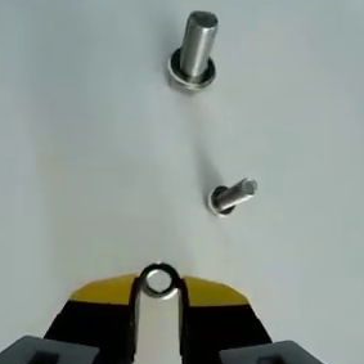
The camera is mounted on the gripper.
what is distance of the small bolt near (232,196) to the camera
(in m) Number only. 0.156
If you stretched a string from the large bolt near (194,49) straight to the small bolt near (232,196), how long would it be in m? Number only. 0.094
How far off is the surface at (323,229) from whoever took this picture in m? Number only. 0.196
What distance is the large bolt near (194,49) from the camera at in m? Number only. 0.160
